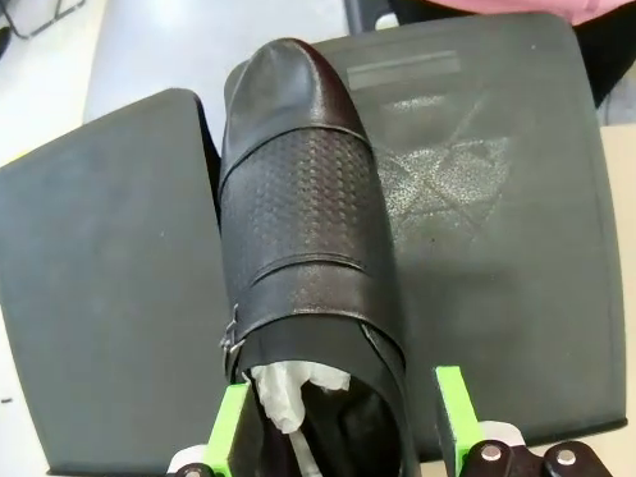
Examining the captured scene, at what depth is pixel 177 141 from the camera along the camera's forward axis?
27.5cm

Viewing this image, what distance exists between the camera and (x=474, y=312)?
0.788 feet

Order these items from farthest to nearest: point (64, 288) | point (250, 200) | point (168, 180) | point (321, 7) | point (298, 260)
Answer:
point (321, 7), point (64, 288), point (168, 180), point (250, 200), point (298, 260)

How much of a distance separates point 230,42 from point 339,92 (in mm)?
1523

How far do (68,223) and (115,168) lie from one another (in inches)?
2.18

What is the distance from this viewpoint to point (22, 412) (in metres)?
1.490

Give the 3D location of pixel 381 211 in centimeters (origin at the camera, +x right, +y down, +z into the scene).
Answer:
(2.9, -1.2, 20.8)

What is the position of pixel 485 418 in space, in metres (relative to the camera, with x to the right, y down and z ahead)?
(0.095, 0.102, 0.238)

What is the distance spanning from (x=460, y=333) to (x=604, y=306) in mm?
86

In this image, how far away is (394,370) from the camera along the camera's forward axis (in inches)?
6.46

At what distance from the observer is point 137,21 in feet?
5.775

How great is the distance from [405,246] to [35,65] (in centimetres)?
242.3

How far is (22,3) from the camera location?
7.187ft

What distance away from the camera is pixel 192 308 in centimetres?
27.5

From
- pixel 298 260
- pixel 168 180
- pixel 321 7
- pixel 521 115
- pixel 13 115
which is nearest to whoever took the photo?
pixel 298 260

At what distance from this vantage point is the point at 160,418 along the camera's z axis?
11.16 inches

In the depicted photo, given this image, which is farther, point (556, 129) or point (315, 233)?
point (556, 129)

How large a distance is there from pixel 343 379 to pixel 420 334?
5.6 centimetres

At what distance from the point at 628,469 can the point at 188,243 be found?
34.8 cm

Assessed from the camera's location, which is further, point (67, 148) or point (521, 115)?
point (67, 148)

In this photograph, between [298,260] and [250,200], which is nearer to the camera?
[298,260]

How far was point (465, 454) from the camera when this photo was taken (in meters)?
0.095

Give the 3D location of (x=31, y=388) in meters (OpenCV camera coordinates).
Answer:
(-0.232, 0.115, 0.309)
